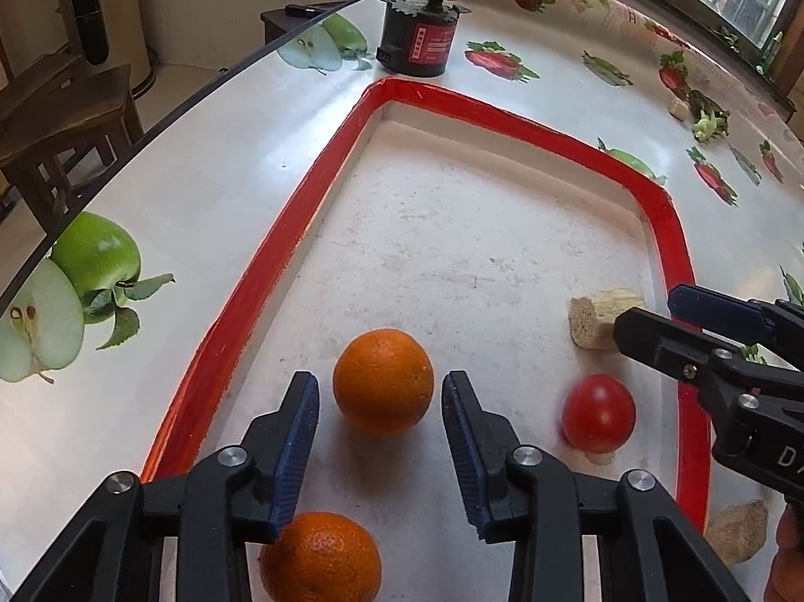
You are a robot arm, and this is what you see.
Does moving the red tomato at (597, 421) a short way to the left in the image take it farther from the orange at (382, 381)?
no
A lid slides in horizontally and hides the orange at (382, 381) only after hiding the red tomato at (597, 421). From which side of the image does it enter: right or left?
right
